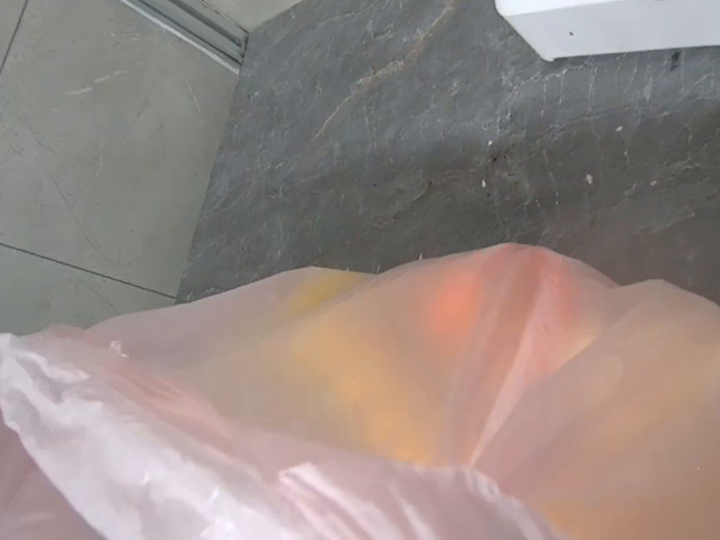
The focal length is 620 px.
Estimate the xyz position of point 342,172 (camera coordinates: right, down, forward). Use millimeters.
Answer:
(-8, -68, 483)

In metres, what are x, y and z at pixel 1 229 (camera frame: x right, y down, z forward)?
(-0.321, -0.033, 0.662)

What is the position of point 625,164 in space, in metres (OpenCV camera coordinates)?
(0.129, -0.048, 0.279)

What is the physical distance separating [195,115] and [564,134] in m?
0.547

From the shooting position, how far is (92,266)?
705mm

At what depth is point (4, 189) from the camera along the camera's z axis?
665 millimetres

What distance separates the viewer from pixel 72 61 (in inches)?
27.69

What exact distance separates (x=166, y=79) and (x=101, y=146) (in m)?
0.103

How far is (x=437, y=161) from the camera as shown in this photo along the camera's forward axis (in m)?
0.396

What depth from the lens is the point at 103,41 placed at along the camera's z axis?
72.1 cm

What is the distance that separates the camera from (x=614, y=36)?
283 mm

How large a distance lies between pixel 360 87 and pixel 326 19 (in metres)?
0.113

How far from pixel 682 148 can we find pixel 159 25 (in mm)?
641

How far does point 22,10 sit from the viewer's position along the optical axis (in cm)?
68.1

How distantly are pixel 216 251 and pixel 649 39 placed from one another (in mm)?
444

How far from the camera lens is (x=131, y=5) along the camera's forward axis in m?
0.736

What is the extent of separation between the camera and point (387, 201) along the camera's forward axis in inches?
16.79
